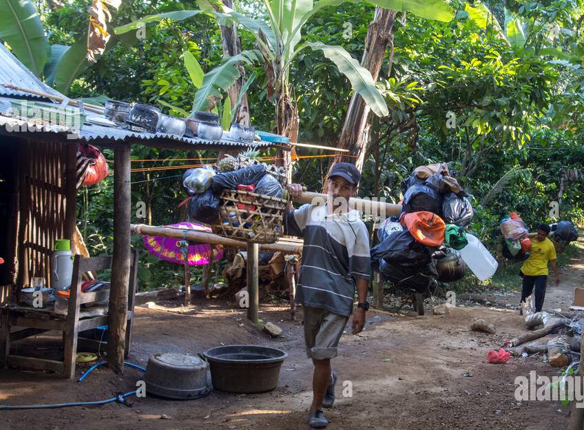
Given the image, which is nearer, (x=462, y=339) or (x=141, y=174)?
(x=462, y=339)

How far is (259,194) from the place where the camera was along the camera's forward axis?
243 inches

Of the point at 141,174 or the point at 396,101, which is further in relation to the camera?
the point at 141,174

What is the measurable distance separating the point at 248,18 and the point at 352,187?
165 inches

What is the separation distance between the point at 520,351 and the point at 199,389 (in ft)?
13.6

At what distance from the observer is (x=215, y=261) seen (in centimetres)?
1122

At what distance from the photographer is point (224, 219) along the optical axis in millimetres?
6014

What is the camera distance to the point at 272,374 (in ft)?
21.4

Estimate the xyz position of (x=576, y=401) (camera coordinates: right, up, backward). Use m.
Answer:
(2.03, -1.33, -4.83)

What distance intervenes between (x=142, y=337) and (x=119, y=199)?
6.49 ft

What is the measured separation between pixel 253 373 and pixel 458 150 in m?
12.2

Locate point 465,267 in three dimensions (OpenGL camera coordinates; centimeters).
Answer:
(285, -86, -1130)

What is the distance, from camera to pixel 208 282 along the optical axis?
11.1m

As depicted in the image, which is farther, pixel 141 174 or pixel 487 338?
pixel 141 174

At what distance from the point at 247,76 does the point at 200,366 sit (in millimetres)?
6679

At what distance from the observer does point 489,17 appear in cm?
1433

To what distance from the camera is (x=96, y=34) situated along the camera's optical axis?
29.0 ft

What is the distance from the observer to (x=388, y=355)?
7.99m

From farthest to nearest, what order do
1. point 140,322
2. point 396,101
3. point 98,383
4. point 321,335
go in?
point 396,101 > point 140,322 > point 98,383 > point 321,335

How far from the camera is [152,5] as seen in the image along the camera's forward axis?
14.4 meters

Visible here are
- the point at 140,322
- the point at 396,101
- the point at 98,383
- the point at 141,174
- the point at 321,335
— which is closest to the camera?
the point at 321,335

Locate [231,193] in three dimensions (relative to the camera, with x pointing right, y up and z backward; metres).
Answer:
(-0.51, 0.18, -6.00)

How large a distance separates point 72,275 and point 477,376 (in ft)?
13.8
